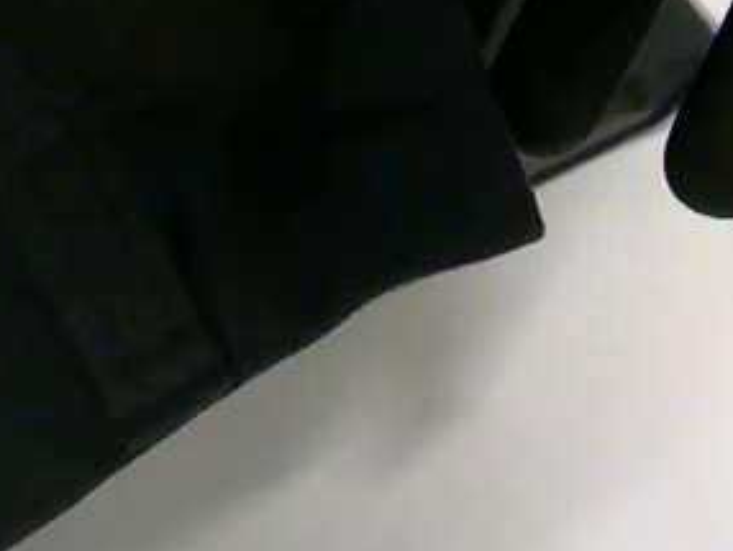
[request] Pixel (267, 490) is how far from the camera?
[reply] about 19.4 centimetres
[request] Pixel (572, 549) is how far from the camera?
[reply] about 22.4 centimetres
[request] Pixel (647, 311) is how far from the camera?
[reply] about 26.4 centimetres
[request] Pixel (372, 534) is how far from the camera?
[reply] about 20.1 centimetres
